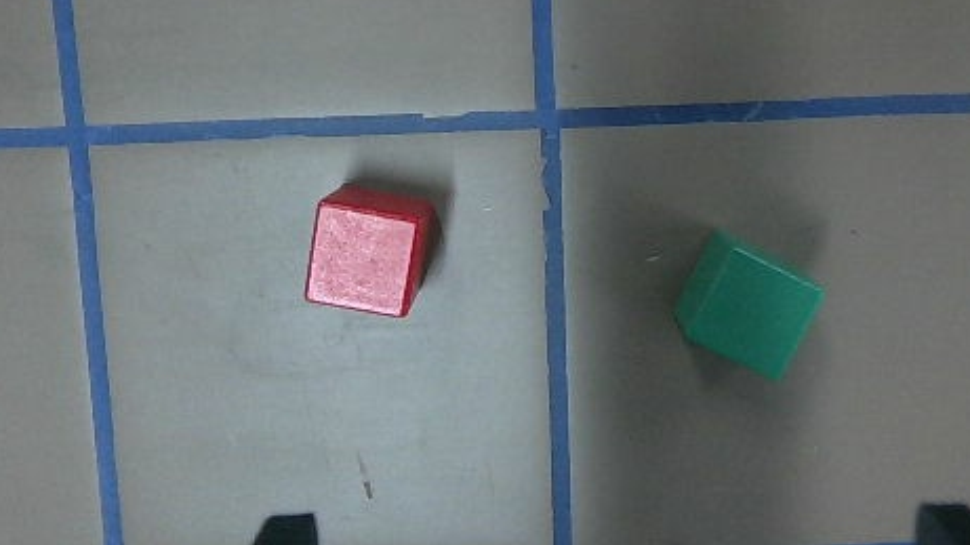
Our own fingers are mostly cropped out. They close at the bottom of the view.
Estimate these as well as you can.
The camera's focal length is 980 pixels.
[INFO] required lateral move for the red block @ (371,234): left
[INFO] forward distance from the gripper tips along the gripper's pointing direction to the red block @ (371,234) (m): 0.286
